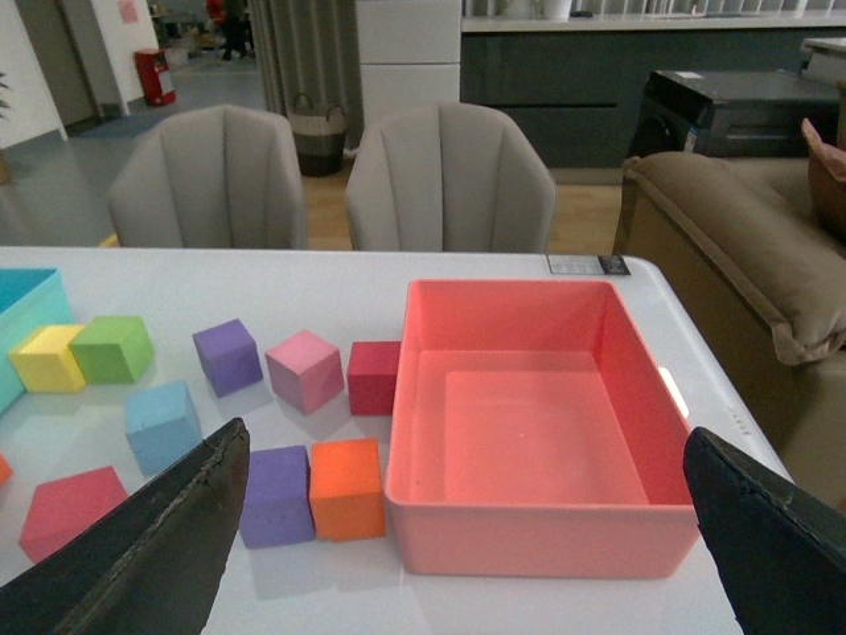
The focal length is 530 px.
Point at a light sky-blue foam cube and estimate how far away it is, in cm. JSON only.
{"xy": [163, 423], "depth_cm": 50.2}
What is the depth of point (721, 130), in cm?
163.4
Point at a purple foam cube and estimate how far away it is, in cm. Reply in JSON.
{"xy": [278, 509], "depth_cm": 42.9}
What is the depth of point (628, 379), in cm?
55.4
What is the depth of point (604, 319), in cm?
63.6
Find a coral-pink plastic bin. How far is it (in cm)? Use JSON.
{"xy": [538, 437], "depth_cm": 55.8}
